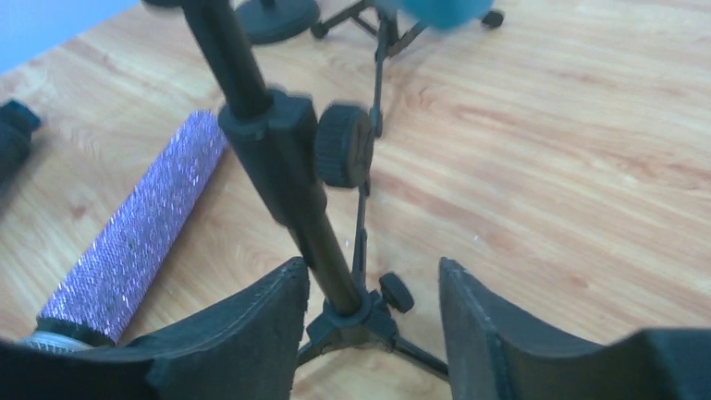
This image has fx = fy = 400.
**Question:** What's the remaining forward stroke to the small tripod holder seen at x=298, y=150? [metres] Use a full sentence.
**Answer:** The small tripod holder seen at x=298, y=150 lies ahead of the gripper tips, along the gripper axis, by 0.005 metres.

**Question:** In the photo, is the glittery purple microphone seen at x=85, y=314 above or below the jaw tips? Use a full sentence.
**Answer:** The glittery purple microphone seen at x=85, y=314 appears below the jaw tips in the photo.

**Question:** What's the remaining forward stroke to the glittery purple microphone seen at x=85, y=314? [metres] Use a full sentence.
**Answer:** The glittery purple microphone seen at x=85, y=314 lies ahead of the gripper tips, along the gripper axis, by 0.013 metres.

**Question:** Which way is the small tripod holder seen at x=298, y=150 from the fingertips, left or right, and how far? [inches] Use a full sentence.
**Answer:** The left/right displacement of the small tripod holder seen at x=298, y=150 relative to the tool tip is 0.8 inches left.

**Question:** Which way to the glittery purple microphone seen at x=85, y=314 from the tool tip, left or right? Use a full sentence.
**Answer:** To center on the glittery purple microphone seen at x=85, y=314, the arm must translate left.

